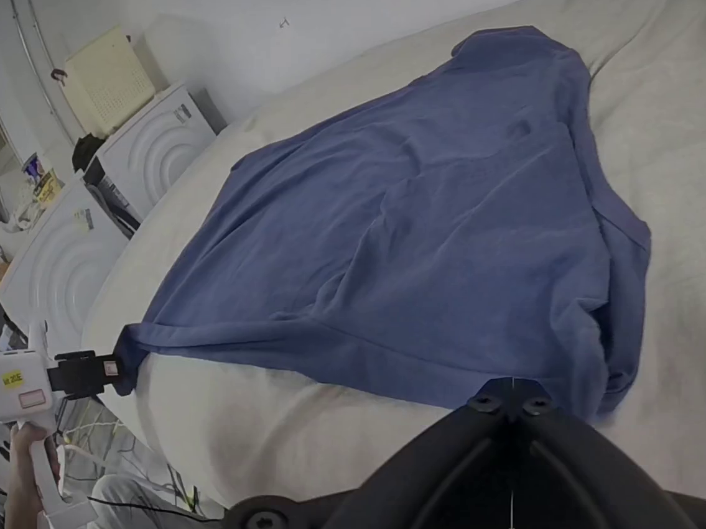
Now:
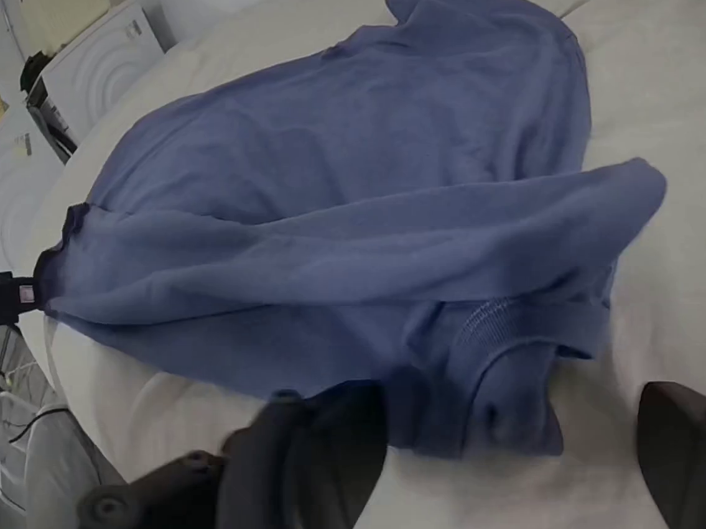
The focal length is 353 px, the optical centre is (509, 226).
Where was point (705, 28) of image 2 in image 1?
out of view
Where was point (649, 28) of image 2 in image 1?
[670, 67]
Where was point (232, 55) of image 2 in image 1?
[301, 132]
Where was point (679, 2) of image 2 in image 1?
[692, 36]
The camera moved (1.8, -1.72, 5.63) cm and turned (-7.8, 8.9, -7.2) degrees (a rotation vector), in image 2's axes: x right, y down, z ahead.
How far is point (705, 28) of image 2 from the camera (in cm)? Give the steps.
In image 1: out of view, so can't triangulate
Estimated depth: about 26.6 cm
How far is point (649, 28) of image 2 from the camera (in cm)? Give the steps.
In image 1: (670, 67)
Lens distortion: too large to triangulate
Estimated depth: about 26.8 cm
